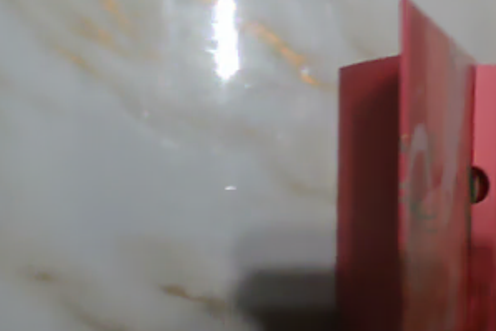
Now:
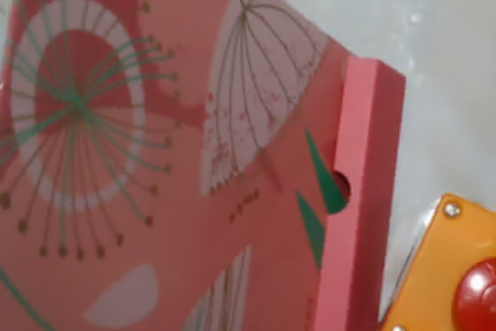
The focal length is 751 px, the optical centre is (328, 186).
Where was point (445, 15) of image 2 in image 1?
[494, 6]
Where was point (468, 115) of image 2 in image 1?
out of view
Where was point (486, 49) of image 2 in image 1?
out of view
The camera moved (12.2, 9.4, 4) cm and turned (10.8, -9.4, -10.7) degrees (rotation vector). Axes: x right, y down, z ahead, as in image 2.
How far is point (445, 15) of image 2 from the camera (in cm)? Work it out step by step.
Match in image 1: (494, 6)
Lens distortion: small
With the camera's turn undone = (494, 6) rotated by (-10.8, 9.4, 10.7) degrees = (642, 191)
Parallax in x = 642 - 445 = 197 px
Pixels from centre = 642 - 328 = 314 px
Depth = (focal length · move right - pixels from centre · move ahead) / parallax = (751 · 12.2 - 314 · 4) / 197 = (9162.2 - 1256) / 197 = 7906.2 / 197 = 40.1 cm
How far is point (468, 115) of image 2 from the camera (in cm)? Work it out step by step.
Match in image 1: out of view, so can't triangulate
Estimated depth ≈ 39.6 cm
